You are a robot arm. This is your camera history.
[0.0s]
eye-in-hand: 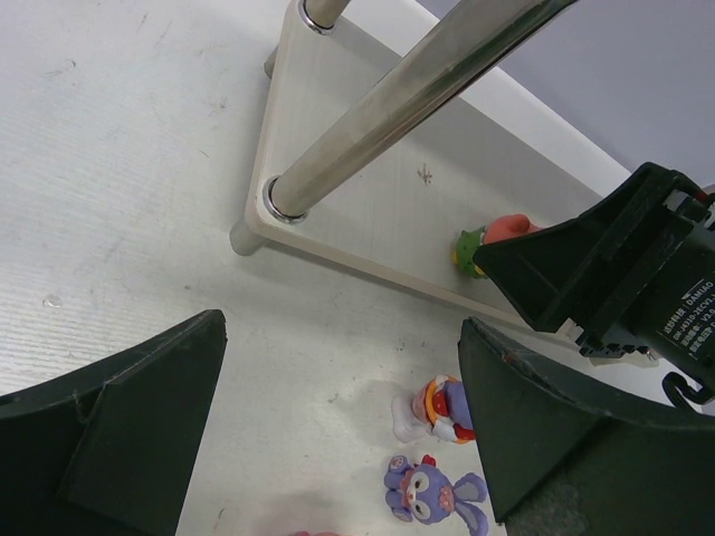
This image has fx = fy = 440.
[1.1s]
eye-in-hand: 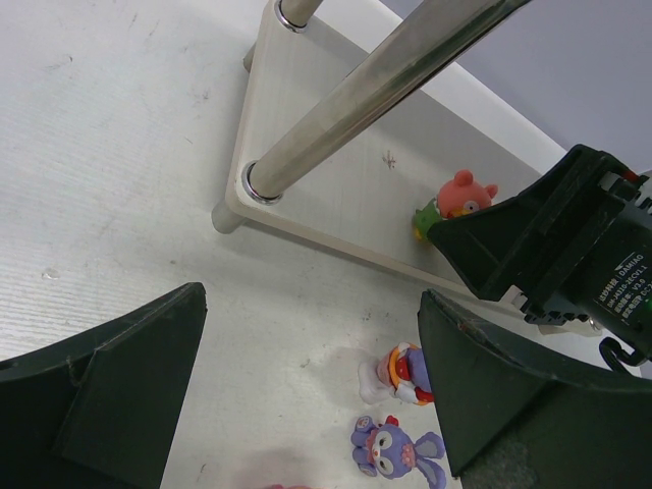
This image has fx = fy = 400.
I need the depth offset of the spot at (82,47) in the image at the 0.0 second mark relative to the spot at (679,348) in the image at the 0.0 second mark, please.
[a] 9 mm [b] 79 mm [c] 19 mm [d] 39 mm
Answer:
[b]
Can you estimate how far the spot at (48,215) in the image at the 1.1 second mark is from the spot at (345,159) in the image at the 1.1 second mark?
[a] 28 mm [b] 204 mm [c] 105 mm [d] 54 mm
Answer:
[b]
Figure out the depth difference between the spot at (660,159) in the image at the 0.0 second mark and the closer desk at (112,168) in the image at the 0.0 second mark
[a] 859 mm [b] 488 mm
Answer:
[b]
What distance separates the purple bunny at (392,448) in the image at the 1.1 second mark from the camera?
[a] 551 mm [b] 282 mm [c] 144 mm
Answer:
[b]
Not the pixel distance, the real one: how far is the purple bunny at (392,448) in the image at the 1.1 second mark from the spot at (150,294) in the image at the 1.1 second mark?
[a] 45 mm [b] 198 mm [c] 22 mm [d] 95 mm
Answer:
[b]
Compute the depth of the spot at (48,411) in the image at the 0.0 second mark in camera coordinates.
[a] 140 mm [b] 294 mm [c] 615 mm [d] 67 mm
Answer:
[d]
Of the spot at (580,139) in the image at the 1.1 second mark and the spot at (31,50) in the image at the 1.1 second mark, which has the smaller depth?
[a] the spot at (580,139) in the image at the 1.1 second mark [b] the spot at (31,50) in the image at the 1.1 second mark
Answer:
[b]
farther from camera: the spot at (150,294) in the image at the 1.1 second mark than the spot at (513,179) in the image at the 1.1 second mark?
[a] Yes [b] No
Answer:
[b]
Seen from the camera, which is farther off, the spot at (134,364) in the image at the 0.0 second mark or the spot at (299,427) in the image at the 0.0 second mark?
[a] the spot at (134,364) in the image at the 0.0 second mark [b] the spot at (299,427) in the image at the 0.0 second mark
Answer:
[b]
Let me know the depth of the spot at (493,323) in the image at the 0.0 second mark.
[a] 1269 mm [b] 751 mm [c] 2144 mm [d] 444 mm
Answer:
[d]
